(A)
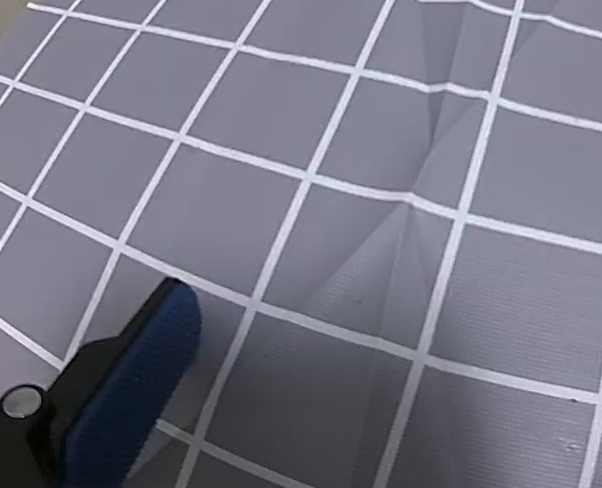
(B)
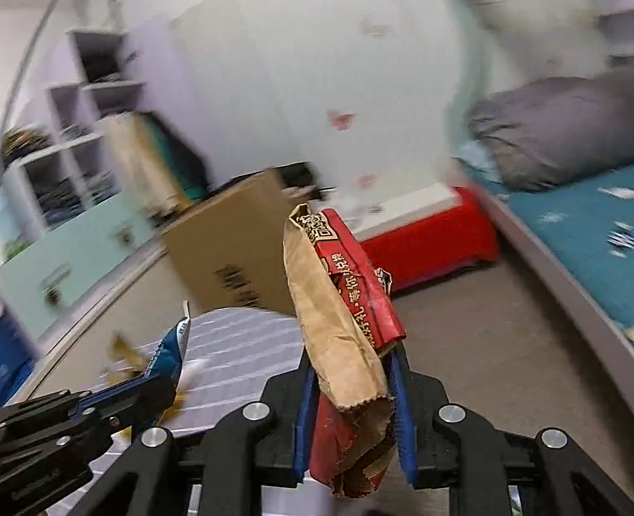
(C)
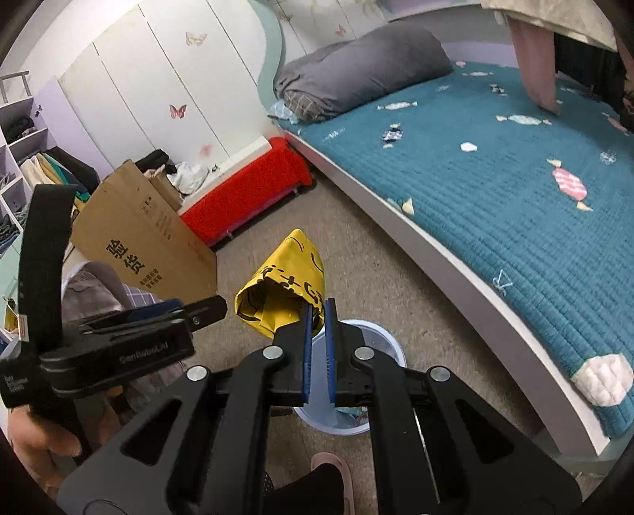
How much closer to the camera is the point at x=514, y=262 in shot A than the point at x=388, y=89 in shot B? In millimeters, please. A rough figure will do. 1404
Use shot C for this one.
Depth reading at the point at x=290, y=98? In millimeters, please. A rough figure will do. 972
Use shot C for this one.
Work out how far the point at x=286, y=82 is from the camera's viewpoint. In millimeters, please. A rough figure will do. 1088
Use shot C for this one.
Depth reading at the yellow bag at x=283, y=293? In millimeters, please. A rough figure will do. 127
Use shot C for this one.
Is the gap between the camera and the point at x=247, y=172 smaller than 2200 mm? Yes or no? yes
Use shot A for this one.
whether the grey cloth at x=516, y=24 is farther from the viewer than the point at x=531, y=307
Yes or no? yes
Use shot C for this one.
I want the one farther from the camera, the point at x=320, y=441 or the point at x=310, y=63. point at x=310, y=63
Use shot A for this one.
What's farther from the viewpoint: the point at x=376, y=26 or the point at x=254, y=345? point at x=376, y=26
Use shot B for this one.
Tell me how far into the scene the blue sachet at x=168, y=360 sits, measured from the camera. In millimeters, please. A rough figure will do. 159
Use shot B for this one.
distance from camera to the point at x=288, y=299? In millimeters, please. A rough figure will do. 1276
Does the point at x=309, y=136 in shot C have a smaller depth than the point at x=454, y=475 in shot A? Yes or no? no
